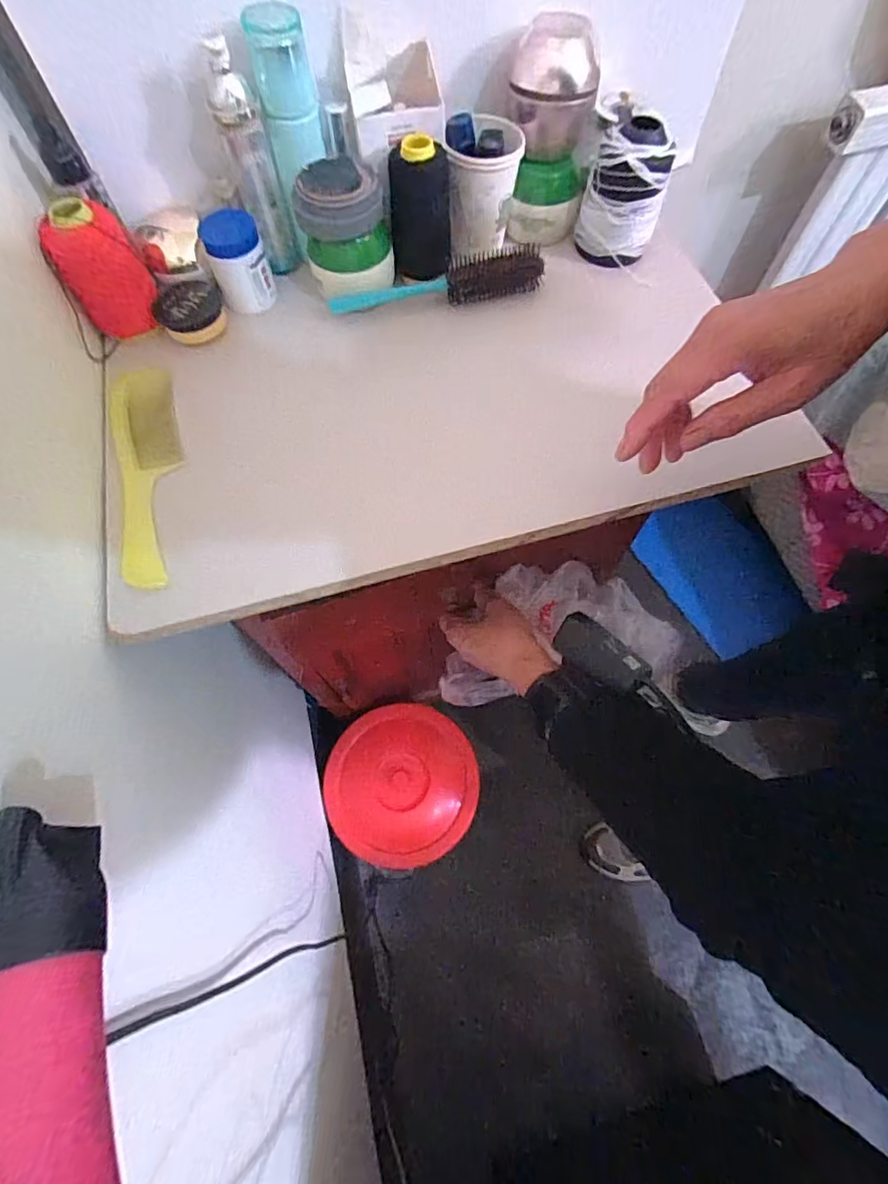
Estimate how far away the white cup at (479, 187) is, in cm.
47.9
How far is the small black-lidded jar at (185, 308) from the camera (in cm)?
45.8
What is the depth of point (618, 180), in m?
0.44
